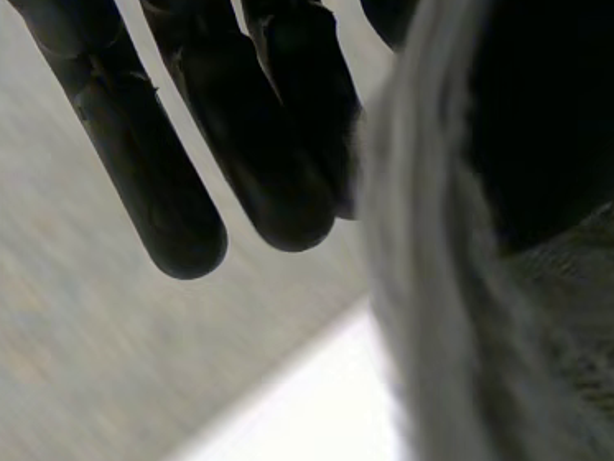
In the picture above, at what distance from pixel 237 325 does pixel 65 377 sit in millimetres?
153

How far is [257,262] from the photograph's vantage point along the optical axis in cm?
60.9

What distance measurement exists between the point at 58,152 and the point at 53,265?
9.6cm

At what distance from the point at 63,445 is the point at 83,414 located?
0.031 metres

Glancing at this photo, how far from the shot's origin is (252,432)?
53.6 centimetres

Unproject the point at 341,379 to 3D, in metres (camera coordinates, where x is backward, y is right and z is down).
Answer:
(-0.515, 0.028, 0.120)

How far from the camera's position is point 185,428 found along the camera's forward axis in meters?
0.596

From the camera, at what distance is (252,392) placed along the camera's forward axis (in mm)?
609

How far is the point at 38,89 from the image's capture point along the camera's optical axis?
1.845ft

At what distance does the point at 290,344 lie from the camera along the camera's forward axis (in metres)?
0.618

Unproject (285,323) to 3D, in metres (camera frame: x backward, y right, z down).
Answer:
(-0.617, -0.019, 0.089)

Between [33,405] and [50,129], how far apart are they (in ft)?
0.769

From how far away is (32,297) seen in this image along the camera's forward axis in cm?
56.4

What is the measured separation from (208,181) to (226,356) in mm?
161

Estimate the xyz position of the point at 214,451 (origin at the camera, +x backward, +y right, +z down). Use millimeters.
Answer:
(-552, -78, 189)

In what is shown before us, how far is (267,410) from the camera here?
55.7 centimetres

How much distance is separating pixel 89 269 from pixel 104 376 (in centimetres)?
9.5

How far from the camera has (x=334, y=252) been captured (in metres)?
0.628
